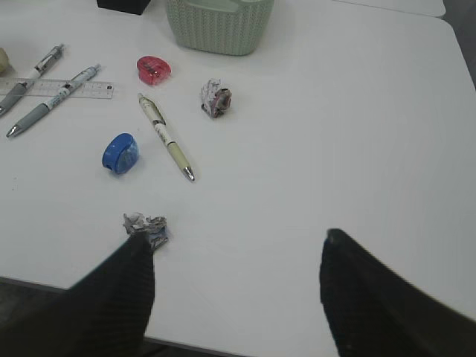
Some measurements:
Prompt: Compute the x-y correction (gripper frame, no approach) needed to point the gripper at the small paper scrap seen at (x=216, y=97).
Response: Left 17 millimeters, down 34 millimeters

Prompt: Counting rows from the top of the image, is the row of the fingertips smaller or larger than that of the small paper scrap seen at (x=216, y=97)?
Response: Larger

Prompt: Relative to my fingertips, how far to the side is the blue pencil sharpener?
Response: Left 111 millimeters

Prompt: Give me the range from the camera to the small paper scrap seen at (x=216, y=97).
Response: 439 millimeters

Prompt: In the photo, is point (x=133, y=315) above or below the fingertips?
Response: Below

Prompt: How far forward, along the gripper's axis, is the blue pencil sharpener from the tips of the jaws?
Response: 246 millimeters

